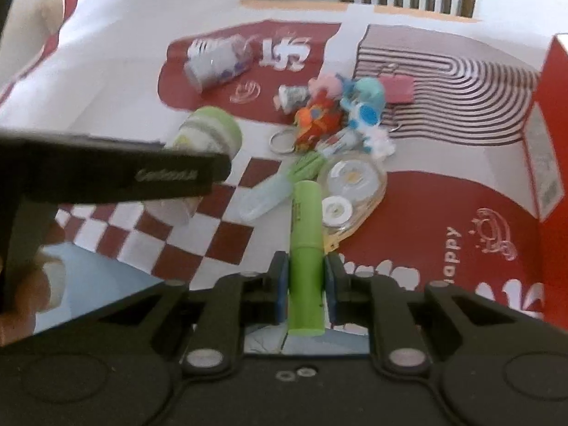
Planning a pinch grasp: is the green highlighter narrower than the 3 centimetres finger gap?
A. Yes B. No
Answer: A
